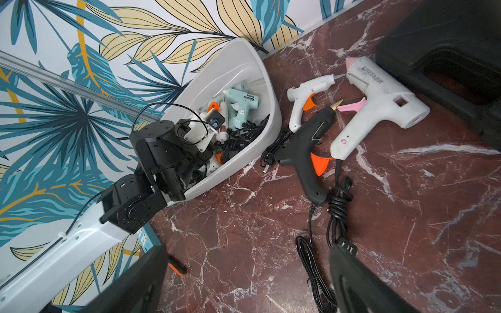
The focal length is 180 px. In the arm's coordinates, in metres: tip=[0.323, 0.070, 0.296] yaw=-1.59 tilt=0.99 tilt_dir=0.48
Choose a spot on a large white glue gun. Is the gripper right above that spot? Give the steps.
Large white glue gun: pixel (379, 108)
Going straight down, the gripper lands at: (340, 235)
Gap right in the image ≈ 0.092 m
Gap up in the image ≈ 0.185 m
Image right, in the arm's axes = (cos(yaw), sin(yaw)) = (cos(-1.59), sin(-1.59)) = (-0.019, -1.000)
Image up, in the arm's axes = (-sin(yaw), cos(yaw)) = (1.000, -0.019)
Move = gap right × image right + gap up × image up = 0.092 × (-0.019, -1.000) + 0.185 × (1.000, -0.019) = (0.183, -0.096) m
New position = tip + move = (0.323, 0.070) + (0.183, -0.096) = (0.506, -0.026) m
Distance to move = √(0.183² + (-0.096)²) = 0.207 m
Lined up (within 0.02 m)? 0.207 ≥ 0.02, so no
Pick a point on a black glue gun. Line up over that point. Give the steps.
Black glue gun: pixel (303, 151)
Going straight down, the gripper lands at: (340, 235)
Gap right in the image ≈ -0.041 m
Gap up in the image ≈ 0.146 m
Image right, in the arm's axes = (cos(yaw), sin(yaw)) = (cos(-1.59), sin(-1.59)) = (-0.019, -1.000)
Image up, in the arm's axes = (-sin(yaw), cos(yaw)) = (1.000, -0.019)
Move = gap right × image right + gap up × image up = -0.041 × (-0.019, -1.000) + 0.146 × (1.000, -0.019) = (0.147, 0.038) m
New position = tip + move = (0.323, 0.070) + (0.147, 0.038) = (0.470, 0.108) m
Distance to move = √(0.147² + 0.038²) = 0.152 m
Already lined up (within 0.02 m)? 0.152 ≥ 0.02, so no
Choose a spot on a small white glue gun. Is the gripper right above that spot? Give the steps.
Small white glue gun: pixel (305, 92)
Going straight down, the gripper lands at: (340, 235)
Gap right in the image ≈ -0.022 m
Gap up in the image ≈ 0.276 m
Image right, in the arm's axes = (cos(yaw), sin(yaw)) = (cos(-1.59), sin(-1.59)) = (-0.019, -1.000)
Image up, in the arm's axes = (-sin(yaw), cos(yaw)) = (1.000, -0.019)
Move = gap right × image right + gap up × image up = -0.022 × (-0.019, -1.000) + 0.276 × (1.000, -0.019) = (0.276, 0.017) m
New position = tip + move = (0.323, 0.070) + (0.276, 0.017) = (0.599, 0.087) m
Distance to move = √(0.276² + 0.017²) = 0.277 m
Lined up (within 0.02 m)? 0.277 ≥ 0.02, so no
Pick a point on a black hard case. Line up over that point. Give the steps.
Black hard case: pixel (447, 40)
Going straight down, the gripper lands at: (340, 235)
Gap right in the image ≈ 0.178 m
Gap up in the image ≈ 0.231 m
Image right, in the arm's axes = (cos(yaw), sin(yaw)) = (cos(-1.59), sin(-1.59)) = (-0.019, -1.000)
Image up, in the arm's axes = (-sin(yaw), cos(yaw)) = (1.000, -0.019)
Move = gap right × image right + gap up × image up = 0.178 × (-0.019, -1.000) + 0.231 × (1.000, -0.019) = (0.228, -0.182) m
New position = tip + move = (0.323, 0.070) + (0.228, -0.182) = (0.551, -0.112) m
Distance to move = √(0.228² + (-0.182)²) = 0.292 m
Already lined up (within 0.02 m)? 0.292 ≥ 0.02, so no
